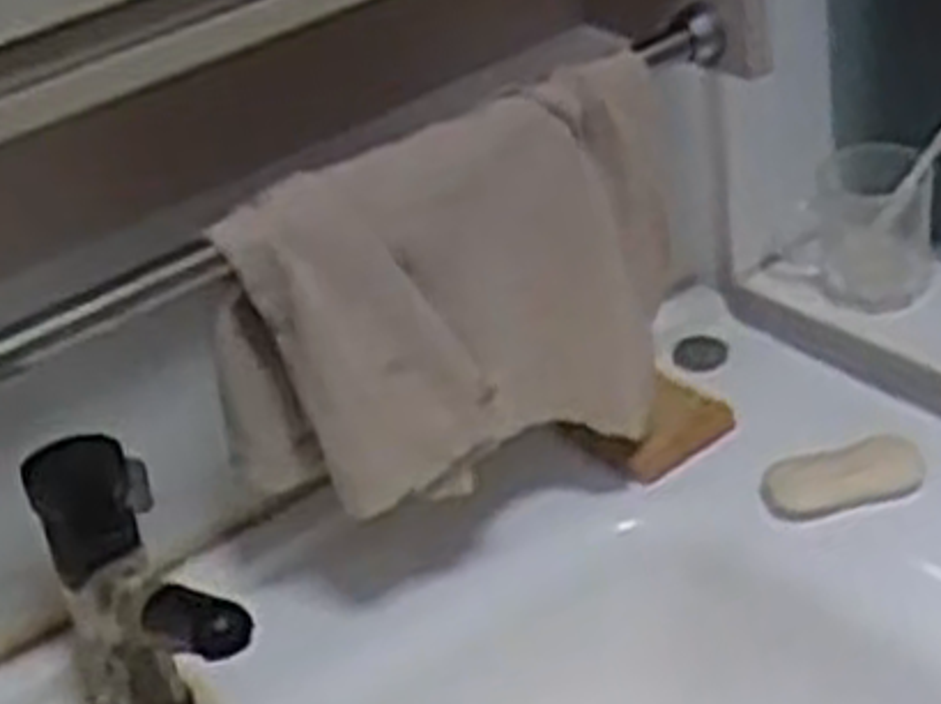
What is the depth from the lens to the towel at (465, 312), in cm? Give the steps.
Edge pixels: (217, 375), (669, 230)
Real span parallel to the image plane ~ 23.1 cm
Span in pixels = sqrt((669 - 217)**2 + (375 - 230)**2) = 475 px
Focal length ~ 1770 px
Distance from the camera = focal length * real span / span in pixels = 1770 * 23.1 / 475 = 86.1 cm
